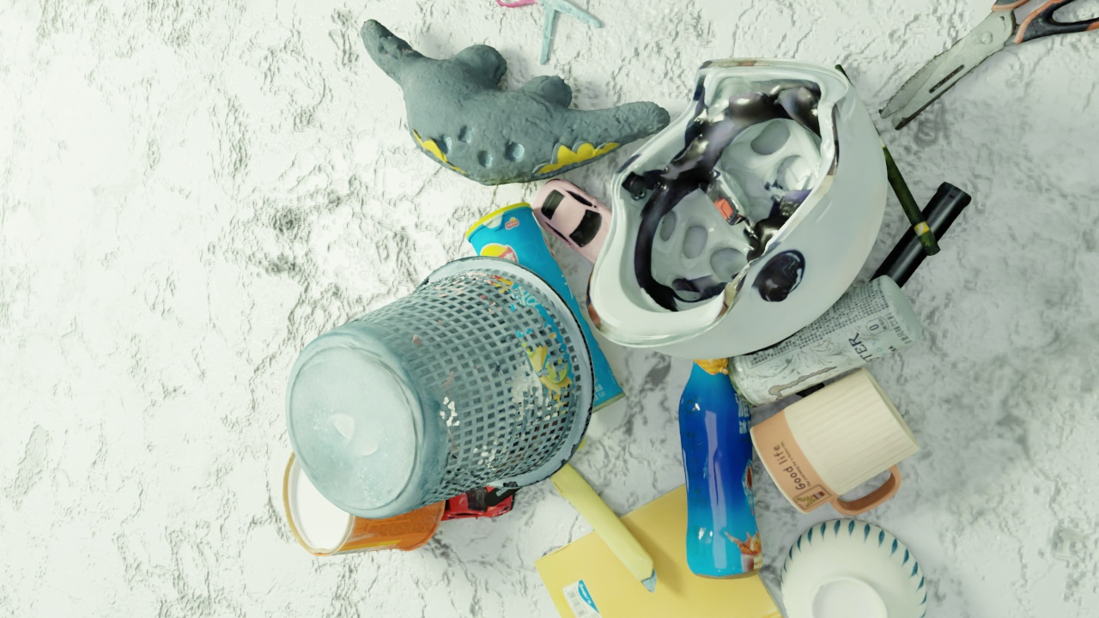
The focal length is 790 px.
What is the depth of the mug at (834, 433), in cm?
65.4
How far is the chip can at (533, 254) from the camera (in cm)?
75.9
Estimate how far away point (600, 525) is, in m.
0.756
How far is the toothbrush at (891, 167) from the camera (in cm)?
65.1
